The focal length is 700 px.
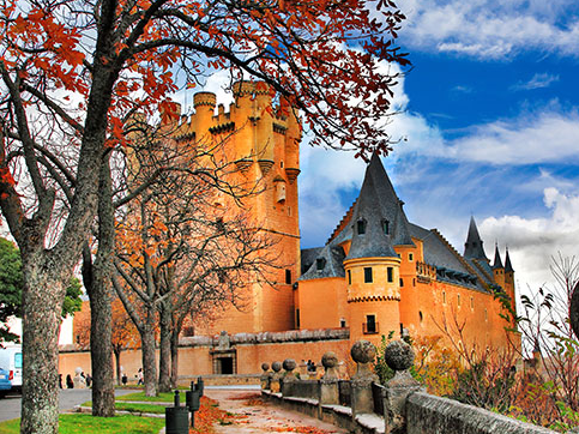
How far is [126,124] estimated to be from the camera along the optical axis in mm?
15841

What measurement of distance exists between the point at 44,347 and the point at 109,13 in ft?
14.1

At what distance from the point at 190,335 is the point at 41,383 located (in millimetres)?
52564

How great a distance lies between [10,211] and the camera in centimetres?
932

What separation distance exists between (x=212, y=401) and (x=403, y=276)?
96.7 feet

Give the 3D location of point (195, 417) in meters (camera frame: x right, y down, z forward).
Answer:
(-2.42, 5.21, 18.24)

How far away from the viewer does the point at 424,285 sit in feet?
179

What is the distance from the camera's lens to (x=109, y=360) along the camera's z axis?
1333 cm

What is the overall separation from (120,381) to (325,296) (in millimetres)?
16424

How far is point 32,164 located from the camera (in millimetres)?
10143

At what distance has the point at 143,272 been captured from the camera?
2389cm

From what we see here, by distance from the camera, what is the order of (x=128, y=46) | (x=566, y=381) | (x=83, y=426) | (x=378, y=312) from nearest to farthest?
(x=566, y=381) → (x=128, y=46) → (x=83, y=426) → (x=378, y=312)

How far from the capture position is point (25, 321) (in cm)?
873

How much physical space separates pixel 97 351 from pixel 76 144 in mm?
5487

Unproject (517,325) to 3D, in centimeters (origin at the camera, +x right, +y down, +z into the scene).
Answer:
(281, 134, 852)

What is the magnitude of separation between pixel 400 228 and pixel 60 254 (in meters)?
47.8

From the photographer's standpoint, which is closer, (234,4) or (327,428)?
(234,4)

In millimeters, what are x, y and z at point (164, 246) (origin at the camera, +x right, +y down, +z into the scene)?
(-3857, 914, 21951)

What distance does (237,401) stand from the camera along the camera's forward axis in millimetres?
28041

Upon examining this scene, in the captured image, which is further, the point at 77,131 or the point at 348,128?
the point at 77,131

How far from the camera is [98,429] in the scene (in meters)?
10.4

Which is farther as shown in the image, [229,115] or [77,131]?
[229,115]

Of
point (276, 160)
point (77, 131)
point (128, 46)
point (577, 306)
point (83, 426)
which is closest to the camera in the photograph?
point (577, 306)
